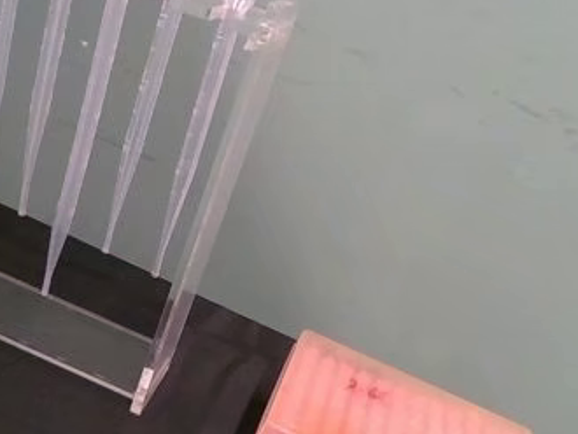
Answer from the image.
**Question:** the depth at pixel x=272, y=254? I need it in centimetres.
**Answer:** That's 75.3 centimetres.

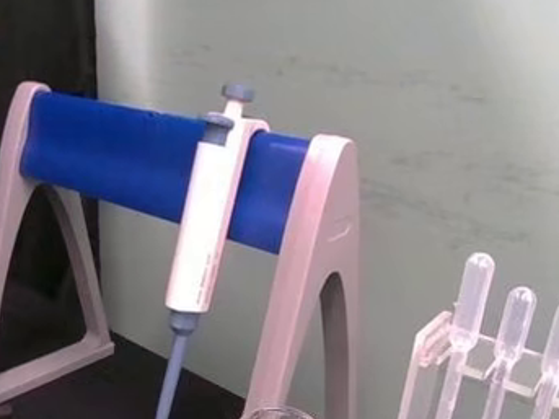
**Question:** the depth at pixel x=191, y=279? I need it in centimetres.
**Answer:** That's 38.6 centimetres.

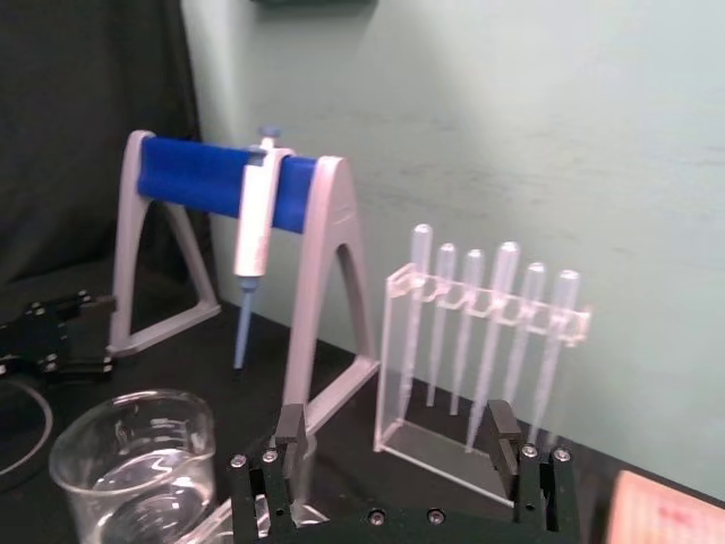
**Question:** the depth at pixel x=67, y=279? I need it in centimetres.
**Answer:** That's 78.5 centimetres.

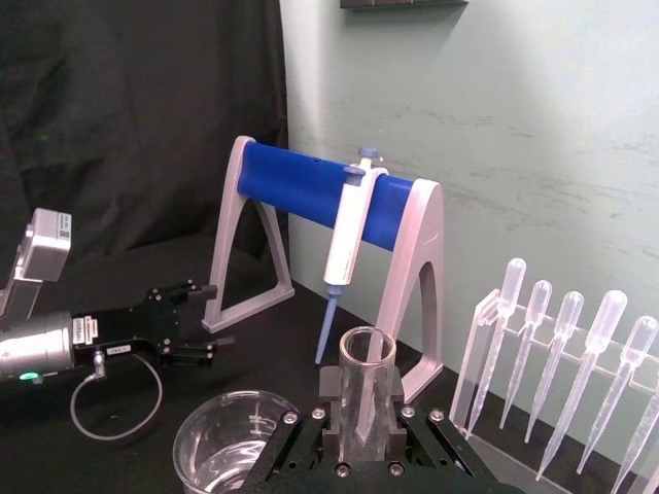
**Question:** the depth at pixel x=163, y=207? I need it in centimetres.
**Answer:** That's 83.4 centimetres.

